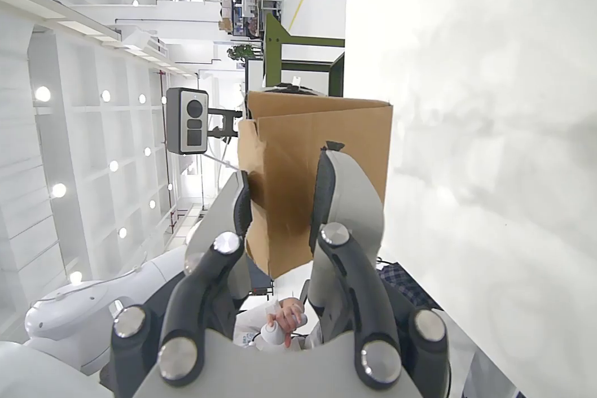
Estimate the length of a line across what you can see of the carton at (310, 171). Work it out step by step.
True size ≈ 8.8 cm
Endpoints: (303, 264), (317, 96)
Size in pixels = √((317 - 303)² + (264 - 96)²) = 169 px
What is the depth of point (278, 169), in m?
0.124
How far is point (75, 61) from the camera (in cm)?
414.5
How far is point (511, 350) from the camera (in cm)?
23.0
